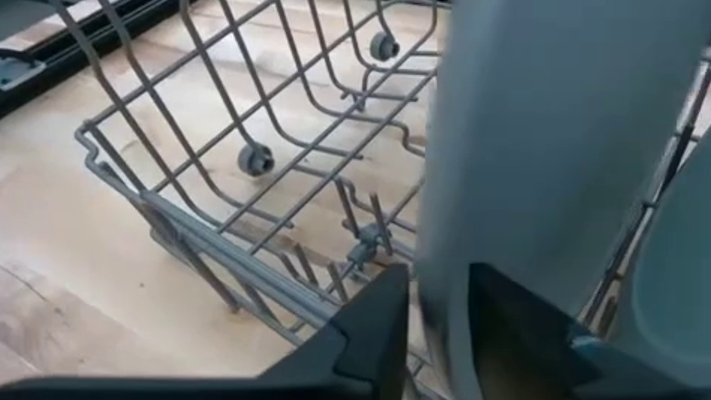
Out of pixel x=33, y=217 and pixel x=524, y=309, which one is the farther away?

pixel x=33, y=217

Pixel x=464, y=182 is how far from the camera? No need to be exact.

9 cm

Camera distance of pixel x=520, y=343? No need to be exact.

7 cm

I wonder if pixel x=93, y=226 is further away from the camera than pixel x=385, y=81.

no

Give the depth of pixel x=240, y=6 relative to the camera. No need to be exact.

62 cm

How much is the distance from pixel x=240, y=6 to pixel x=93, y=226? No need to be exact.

36 cm

